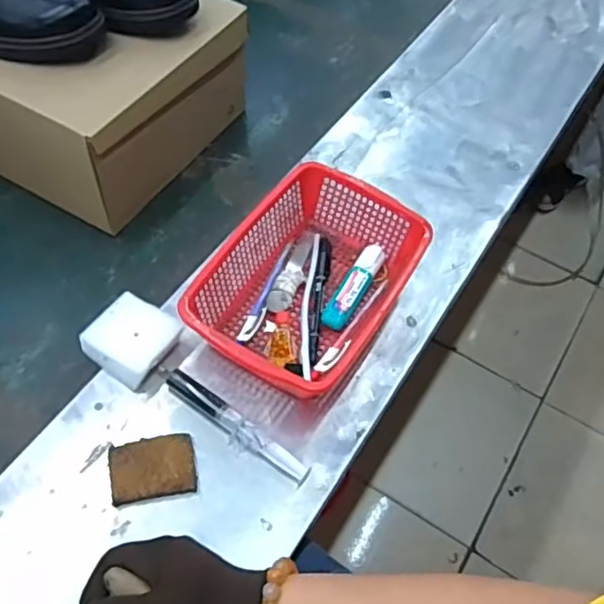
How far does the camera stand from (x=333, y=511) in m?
1.242

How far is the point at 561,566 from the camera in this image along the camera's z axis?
47.99 inches

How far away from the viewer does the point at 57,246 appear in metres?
0.657

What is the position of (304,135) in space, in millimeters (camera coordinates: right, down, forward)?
(4, -200, 779)

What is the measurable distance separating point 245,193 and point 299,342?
22.1 centimetres

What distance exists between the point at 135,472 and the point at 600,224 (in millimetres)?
1551

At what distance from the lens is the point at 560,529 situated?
1.263 metres

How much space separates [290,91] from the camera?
82.3cm

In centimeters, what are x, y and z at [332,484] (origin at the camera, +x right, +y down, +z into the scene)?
(2.6, 15.4, 51.8)

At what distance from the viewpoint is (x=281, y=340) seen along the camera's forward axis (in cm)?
58.1

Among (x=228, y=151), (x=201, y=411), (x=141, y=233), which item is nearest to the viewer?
(x=201, y=411)

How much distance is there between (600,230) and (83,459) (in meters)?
1.563

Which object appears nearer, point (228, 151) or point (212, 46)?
point (212, 46)

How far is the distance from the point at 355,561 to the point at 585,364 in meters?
0.740

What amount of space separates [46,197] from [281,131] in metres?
0.283

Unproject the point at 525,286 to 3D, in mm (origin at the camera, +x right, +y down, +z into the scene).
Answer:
(571, -35, 1596)

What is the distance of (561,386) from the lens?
1459 millimetres

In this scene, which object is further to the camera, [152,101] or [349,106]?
[349,106]

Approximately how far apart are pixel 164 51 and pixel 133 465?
0.421m

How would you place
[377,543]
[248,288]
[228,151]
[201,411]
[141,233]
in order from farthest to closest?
[377,543] > [228,151] > [141,233] > [248,288] > [201,411]

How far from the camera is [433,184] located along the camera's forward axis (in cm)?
72.5

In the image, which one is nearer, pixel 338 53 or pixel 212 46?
pixel 212 46

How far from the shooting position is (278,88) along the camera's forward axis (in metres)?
0.826
